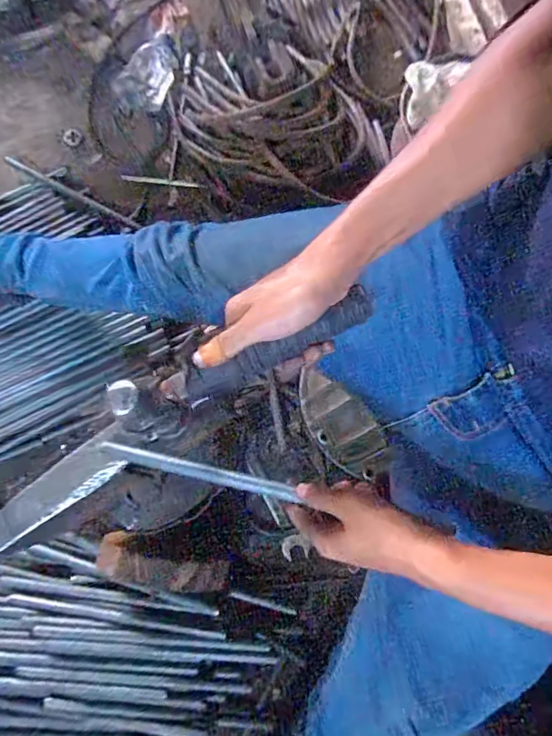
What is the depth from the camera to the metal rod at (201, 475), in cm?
45.9
